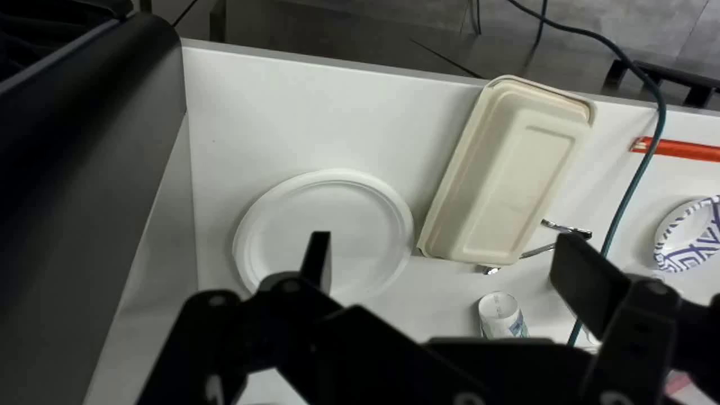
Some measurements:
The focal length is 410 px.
Which of the round white plate @ (343,216) and the small cup @ (499,310) is at the front, depth-wise?
The round white plate.

Which of the white counter @ (315,112) and point (162,70) is at the front, depth-wise?
Point (162,70).

Which of the cream box @ (512,178) and point (392,221) is at the front, depth-wise?
The cream box @ (512,178).

Which of point (513,280) and point (211,266) is at the front, depth-wise?
Point (211,266).

Which of point (431,98) and point (91,119) is at the front, depth-wise?
Point (91,119).

